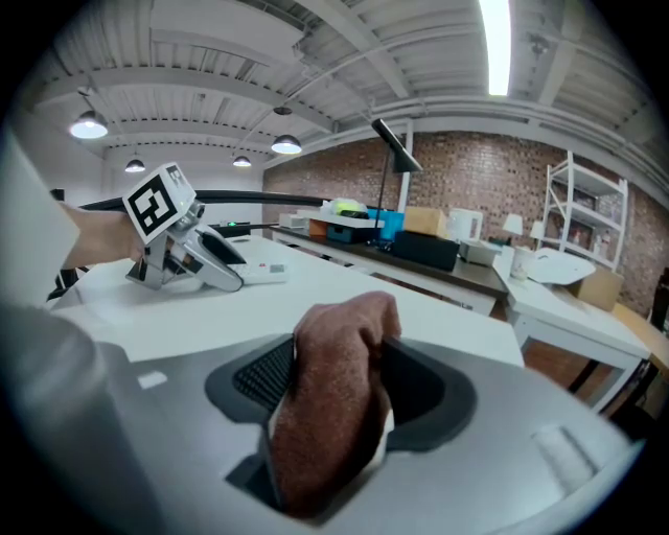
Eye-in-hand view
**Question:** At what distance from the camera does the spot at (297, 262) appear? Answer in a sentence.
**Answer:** From the viewpoint of this photo, the spot at (297, 262) is 34.5 cm away.

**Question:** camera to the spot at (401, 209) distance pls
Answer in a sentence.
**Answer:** The camera sees the spot at (401, 209) at a depth of 239.4 cm.

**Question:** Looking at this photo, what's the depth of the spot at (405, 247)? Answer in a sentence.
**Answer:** Measured from the camera, the spot at (405, 247) is 47.8 cm away.

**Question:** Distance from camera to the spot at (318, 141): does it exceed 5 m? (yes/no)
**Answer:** no

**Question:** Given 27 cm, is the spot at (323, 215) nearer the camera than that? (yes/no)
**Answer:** no

